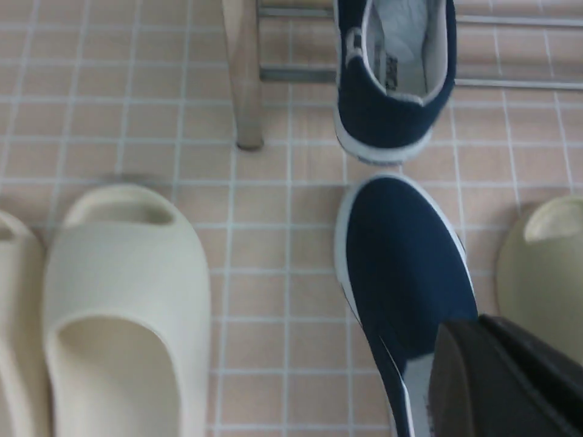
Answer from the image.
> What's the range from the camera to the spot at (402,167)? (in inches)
About 18.5 in
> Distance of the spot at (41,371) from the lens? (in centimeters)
About 36.4 cm
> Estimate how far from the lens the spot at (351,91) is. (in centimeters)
About 34.5 cm
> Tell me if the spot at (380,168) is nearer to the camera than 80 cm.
Yes
